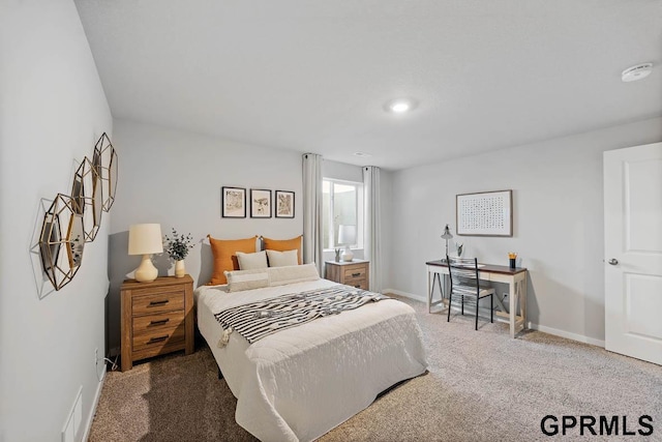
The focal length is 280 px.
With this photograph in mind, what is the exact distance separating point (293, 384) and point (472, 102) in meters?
2.61

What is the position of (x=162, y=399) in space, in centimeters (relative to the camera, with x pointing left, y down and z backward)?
(128, 135, -215)

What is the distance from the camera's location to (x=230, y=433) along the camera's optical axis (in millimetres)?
1811

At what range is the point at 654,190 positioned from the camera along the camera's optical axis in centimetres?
270

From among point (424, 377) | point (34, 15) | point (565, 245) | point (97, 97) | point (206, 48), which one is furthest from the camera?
point (565, 245)

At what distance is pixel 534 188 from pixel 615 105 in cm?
129

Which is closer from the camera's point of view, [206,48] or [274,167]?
[206,48]

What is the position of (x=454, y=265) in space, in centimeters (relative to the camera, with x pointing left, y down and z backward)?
(-166, 60, -380)

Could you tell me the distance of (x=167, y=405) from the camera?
6.83ft

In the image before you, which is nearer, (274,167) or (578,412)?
(578,412)

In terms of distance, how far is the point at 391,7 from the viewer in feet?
4.63

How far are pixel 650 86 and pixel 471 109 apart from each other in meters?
1.24

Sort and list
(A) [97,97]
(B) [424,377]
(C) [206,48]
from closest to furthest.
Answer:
(C) [206,48]
(A) [97,97]
(B) [424,377]

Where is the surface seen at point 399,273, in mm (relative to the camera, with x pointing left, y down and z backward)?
(-1309, 1004, -5383)

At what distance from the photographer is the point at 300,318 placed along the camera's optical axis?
211cm

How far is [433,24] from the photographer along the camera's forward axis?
152cm

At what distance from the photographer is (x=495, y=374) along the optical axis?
253cm

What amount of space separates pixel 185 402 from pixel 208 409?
220 mm

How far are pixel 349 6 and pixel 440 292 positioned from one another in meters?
4.35

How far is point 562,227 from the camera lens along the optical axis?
11.2 feet

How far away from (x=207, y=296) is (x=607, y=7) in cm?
347

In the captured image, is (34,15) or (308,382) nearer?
(34,15)

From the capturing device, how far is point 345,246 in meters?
4.73
